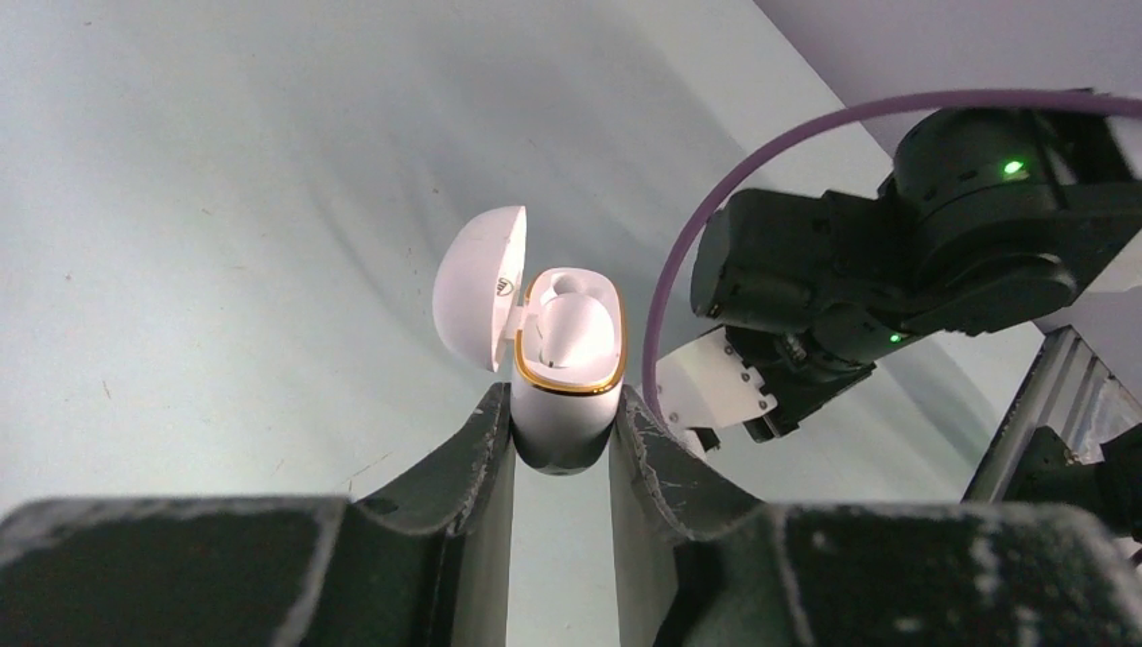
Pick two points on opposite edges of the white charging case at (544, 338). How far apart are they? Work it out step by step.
Actual span ~ 5.1 cm
Edge pixels: (467, 224), (606, 428)
Span in pixels = sqrt((606 - 467)**2 + (428 - 224)**2) = 247 px
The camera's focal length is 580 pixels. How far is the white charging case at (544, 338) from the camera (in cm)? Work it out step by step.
Depth = focal length * actual span / span in pixels = 580 * 5.1 / 247 = 12.0 cm
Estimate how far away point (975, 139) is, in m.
0.228
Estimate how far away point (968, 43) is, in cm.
67.2
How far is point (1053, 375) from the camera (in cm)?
66.2
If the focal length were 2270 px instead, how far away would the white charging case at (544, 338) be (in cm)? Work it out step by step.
Depth = focal length * actual span / span in pixels = 2270 * 5.1 / 247 = 46.9 cm
